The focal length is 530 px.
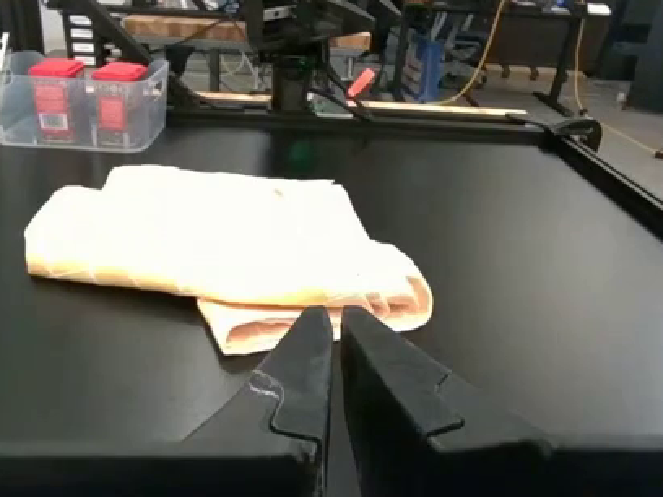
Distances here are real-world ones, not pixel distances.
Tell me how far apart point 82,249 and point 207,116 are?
0.390 meters

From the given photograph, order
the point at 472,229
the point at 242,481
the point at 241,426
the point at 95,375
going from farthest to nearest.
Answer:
the point at 472,229, the point at 95,375, the point at 241,426, the point at 242,481

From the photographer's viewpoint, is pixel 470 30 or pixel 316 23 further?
pixel 470 30

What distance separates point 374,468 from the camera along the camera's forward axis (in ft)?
0.270

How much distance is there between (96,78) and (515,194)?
0.479 m

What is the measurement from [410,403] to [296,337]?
1.06 inches

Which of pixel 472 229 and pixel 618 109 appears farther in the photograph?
pixel 618 109

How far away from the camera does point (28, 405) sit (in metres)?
0.263

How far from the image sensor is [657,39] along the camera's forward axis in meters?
3.785

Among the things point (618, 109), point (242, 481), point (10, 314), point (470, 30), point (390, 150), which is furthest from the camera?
point (618, 109)

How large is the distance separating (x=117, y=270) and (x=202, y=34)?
140.2 cm

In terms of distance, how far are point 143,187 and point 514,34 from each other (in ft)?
12.733

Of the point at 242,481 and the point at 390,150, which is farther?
the point at 390,150

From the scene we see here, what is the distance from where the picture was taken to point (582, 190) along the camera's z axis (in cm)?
61.5

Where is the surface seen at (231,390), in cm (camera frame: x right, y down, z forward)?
(-5.5, 7.8, 28.9)

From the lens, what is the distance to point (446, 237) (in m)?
0.478

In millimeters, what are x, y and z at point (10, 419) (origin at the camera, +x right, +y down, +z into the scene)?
(-161, 86, 255)

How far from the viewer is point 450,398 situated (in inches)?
2.74

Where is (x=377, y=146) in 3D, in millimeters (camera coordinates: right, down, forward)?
(58, -131, 690)

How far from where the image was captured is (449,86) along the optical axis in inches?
148.87

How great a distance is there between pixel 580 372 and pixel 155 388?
0.830ft

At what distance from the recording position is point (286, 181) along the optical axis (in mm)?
527

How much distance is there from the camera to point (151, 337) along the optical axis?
1.050ft
